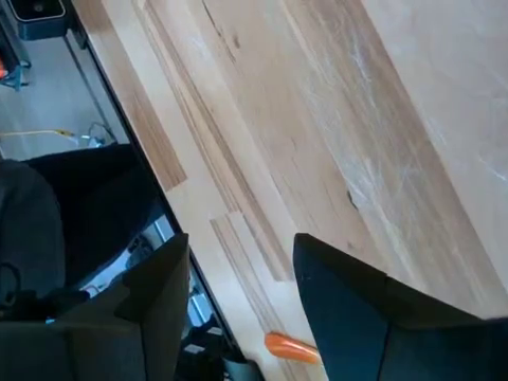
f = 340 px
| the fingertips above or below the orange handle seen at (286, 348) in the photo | above |
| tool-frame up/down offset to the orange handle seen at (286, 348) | 0.143 m down |
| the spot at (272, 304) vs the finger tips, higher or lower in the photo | lower |
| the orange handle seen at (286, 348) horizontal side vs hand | right |
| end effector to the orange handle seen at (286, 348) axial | 0.100 m |
